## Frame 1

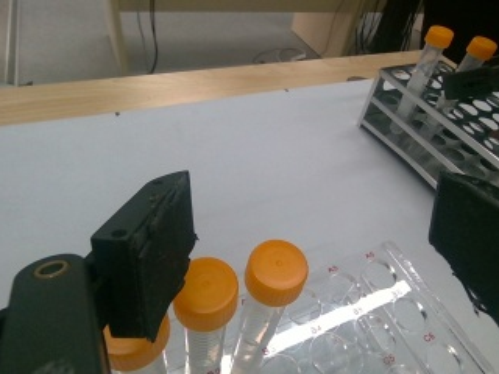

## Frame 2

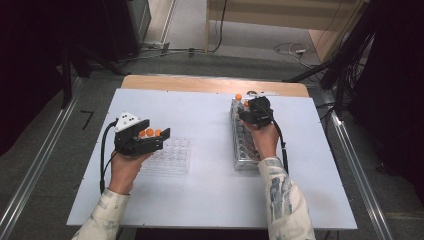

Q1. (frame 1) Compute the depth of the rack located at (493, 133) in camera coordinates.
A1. The depth is 27.5 cm.

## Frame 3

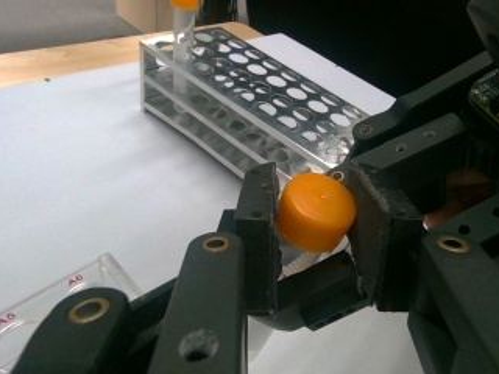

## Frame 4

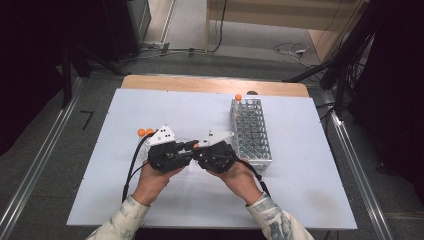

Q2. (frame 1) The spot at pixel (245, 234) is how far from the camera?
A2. Estimated at 27.0 cm.

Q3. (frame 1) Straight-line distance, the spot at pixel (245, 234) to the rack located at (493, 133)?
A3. That's roughly 23.0 cm.

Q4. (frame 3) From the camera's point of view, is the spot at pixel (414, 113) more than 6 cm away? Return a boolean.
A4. True

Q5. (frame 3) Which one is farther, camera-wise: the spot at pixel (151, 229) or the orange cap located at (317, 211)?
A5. The spot at pixel (151, 229) is the more distant one.

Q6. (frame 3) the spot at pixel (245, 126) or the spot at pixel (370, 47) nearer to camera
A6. I'd say the spot at pixel (245, 126).

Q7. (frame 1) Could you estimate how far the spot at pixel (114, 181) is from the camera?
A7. 29.2 cm from the camera.

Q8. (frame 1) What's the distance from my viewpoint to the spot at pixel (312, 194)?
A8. 30.7 cm or so.

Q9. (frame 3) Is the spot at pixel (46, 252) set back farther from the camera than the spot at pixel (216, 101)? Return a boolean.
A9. False

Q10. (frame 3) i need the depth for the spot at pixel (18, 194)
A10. Looks like 25.7 cm.

